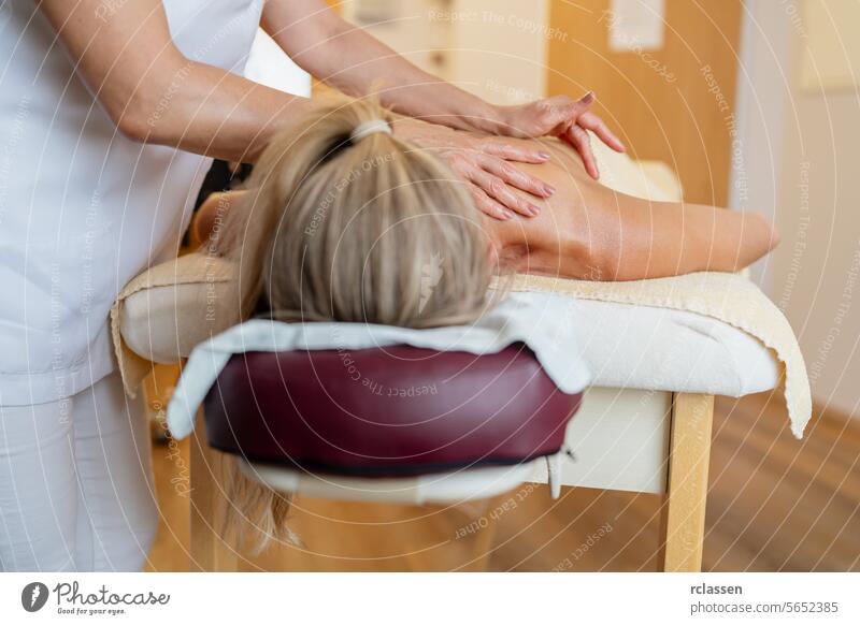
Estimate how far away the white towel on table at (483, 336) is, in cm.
48.1
